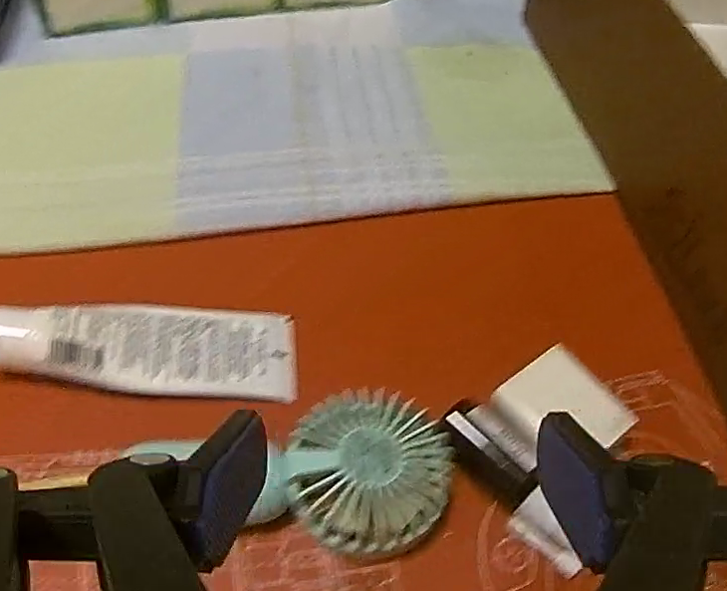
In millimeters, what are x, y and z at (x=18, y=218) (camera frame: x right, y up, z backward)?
(-183, 38, -363)

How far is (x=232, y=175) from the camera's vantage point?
0.39m

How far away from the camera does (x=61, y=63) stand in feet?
1.44

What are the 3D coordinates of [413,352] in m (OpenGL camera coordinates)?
(0.023, -0.026, -0.341)

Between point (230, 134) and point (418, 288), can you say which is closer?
point (418, 288)

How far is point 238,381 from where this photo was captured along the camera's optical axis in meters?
0.32

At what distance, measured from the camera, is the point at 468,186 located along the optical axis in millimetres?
399

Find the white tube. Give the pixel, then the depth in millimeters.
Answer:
(140, 353), 315 millimeters

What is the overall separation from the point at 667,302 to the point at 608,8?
16.9 centimetres

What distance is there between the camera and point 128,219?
369mm

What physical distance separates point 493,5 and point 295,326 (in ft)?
1.03

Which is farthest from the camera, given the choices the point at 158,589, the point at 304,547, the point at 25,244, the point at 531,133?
the point at 531,133

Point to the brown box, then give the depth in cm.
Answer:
(681, 201), 34.6 cm

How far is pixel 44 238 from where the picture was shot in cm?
35.7

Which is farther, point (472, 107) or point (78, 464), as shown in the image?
point (472, 107)

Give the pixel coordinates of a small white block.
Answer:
[562,396]

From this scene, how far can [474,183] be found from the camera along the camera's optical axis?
1.316 feet

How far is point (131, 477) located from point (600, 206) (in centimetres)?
36.0

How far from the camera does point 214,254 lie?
1.199 ft

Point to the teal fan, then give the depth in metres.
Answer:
[358,472], 0.266 metres

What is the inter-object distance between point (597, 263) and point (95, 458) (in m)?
0.27
